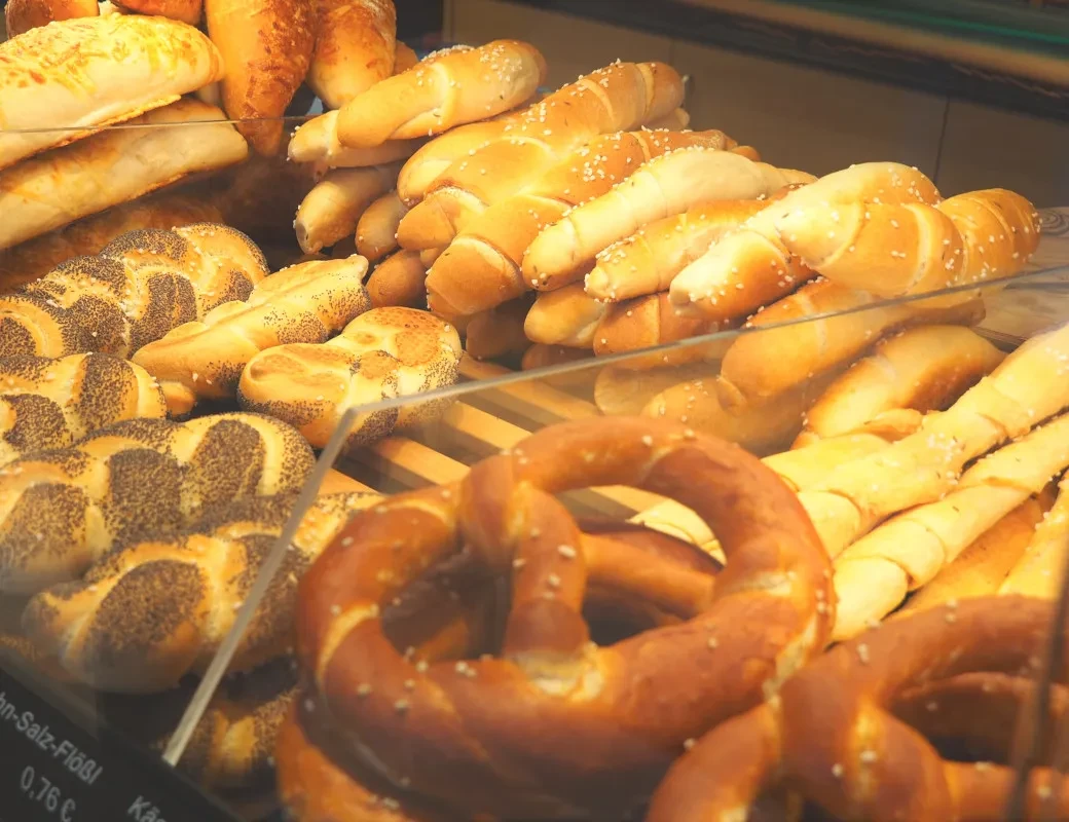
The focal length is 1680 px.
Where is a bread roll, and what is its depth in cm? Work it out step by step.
Pixel: (255, 328)
Edges: (156, 377), (366, 270)
Span in the image = sqrt((366 - 156)^2 + (377 - 270)^2) = 236 px
Actual span ≈ 11.4 cm
Depth = focal length * actual span / span in the image = 1680 * 11.4 / 236 = 81.2 cm
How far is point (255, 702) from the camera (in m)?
0.520
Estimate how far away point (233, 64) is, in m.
0.925
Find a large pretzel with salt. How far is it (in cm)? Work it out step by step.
Pixel: (550, 654)
Edges: (315, 696), (823, 551)
Span in the image = sqrt((823 - 315)^2 + (696 - 551)^2) = 528 px
Actual span ≈ 15.2 cm
Depth = focal length * actual span / span in the image = 1680 * 15.2 / 528 = 48.4 cm
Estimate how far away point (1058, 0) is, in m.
0.776
